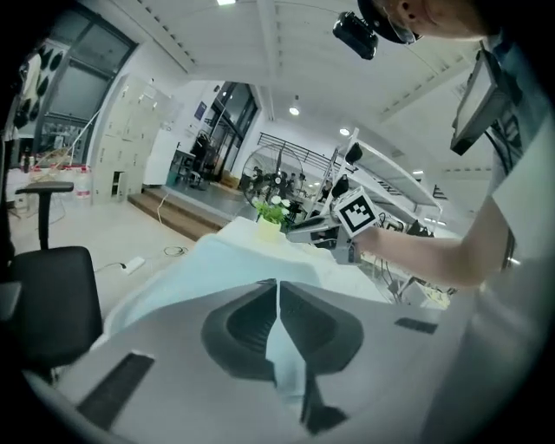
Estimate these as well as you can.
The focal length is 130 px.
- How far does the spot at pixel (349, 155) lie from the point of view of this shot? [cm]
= 124.6
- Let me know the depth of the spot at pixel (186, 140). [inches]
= 100.2
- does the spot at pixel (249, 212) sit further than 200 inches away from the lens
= No
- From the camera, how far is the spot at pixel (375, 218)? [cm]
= 20.5
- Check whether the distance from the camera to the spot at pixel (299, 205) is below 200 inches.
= Yes
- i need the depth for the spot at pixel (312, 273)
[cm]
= 40.6
